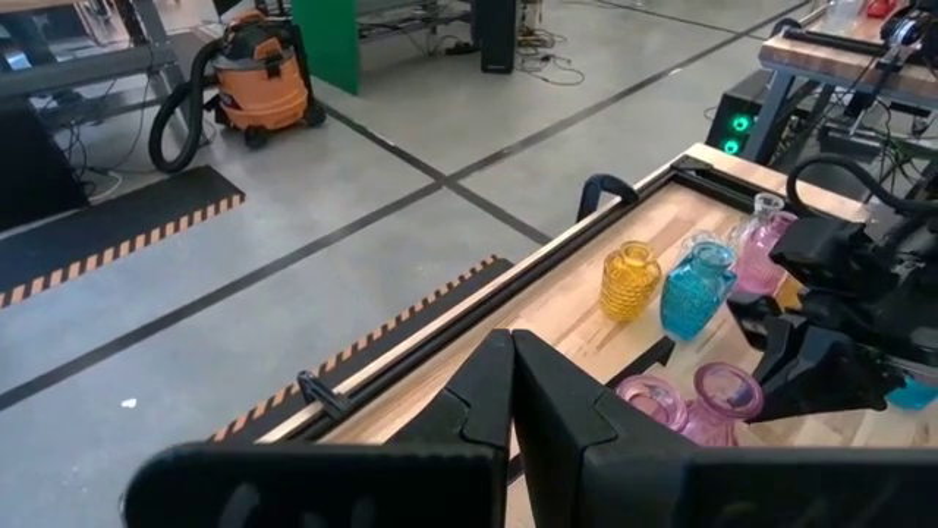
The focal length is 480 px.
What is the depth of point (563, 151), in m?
2.808
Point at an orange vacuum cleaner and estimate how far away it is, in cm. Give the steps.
Pixel: (266, 101)
Opposite edges: (160, 109), (305, 64)
Size in pixels = sqrt((305 - 160)^2 + (109 - 64)^2) = 152 px
Physical size: about 83.7 cm
Distance from the camera = focal length * physical size / size in pixels = 480 * 83.7 / 152 = 264.3 cm
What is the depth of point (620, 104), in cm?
329.6
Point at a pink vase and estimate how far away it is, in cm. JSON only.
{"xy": [727, 404], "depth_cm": 30.6}
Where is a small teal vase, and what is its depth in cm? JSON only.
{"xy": [701, 279], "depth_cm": 55.9}
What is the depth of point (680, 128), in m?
3.056
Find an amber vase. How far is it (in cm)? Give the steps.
Pixel: (630, 270)
Opposite edges: (626, 322), (636, 242)
Size in pixels = sqrt((636 - 626)^2 + (322 - 242)^2) = 81 px
Physical size: about 11.0 cm
Distance from the camera = focal length * physical size / size in pixels = 480 * 11.0 / 81 = 65.2 cm
